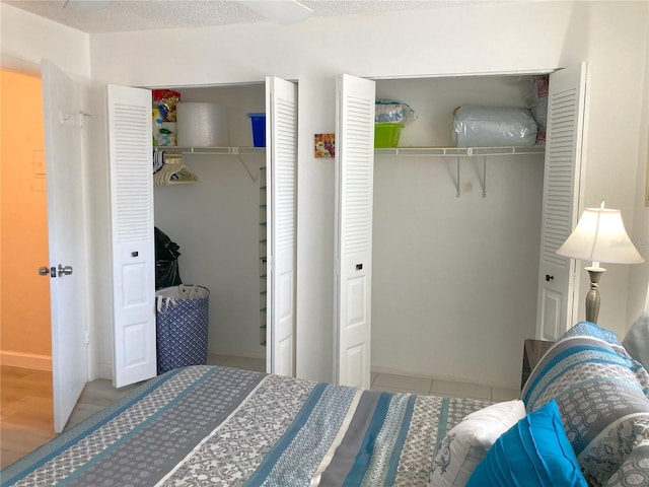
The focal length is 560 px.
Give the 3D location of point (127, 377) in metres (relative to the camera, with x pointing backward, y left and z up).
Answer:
(-3.91, 1.38, -0.94)

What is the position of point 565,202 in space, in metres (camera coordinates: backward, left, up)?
(-3.09, -1.33, 0.23)

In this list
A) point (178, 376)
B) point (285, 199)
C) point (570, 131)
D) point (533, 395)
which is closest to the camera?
point (533, 395)

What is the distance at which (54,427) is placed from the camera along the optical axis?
3.36 metres

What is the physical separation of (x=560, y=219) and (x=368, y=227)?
1.13m

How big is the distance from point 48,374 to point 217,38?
286 centimetres

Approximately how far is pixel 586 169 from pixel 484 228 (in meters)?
0.98

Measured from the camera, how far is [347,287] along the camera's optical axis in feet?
11.5

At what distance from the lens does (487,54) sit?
325 cm

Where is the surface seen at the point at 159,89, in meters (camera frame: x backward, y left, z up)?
(-4.26, 1.26, 1.17)

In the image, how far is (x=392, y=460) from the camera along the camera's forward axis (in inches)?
67.8

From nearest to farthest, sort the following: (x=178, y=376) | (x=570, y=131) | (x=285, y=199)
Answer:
(x=178, y=376)
(x=570, y=131)
(x=285, y=199)

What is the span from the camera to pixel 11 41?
133 inches

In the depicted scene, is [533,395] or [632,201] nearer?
[533,395]

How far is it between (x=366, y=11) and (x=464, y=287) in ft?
6.60

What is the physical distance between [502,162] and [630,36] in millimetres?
1111

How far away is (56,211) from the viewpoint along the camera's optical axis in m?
3.31

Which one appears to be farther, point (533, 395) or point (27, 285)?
point (27, 285)

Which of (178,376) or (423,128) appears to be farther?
(423,128)

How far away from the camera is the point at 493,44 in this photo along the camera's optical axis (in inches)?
127

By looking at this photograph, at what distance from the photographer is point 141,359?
3992 millimetres

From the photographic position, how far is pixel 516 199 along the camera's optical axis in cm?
389

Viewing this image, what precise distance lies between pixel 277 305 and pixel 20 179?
2.46 meters
